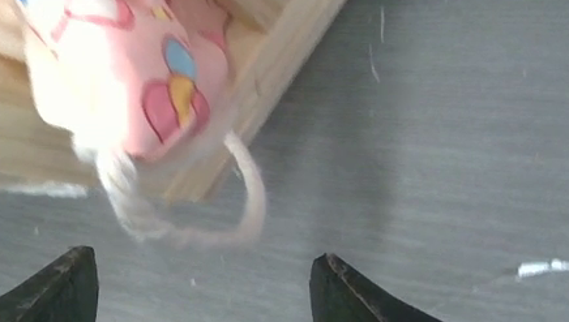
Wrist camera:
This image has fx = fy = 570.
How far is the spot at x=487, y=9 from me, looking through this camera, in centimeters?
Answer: I'd say 30.4 cm.
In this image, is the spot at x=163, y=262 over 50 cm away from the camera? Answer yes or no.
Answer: no
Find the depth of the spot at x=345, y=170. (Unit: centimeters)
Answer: Its depth is about 31.2 cm.
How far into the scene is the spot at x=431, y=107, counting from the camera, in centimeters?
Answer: The camera is 30.4 cm from the spot at x=431, y=107.
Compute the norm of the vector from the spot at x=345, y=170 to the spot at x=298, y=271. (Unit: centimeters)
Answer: ~6.1 cm
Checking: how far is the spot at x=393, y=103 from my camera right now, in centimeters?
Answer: 31.0 cm.
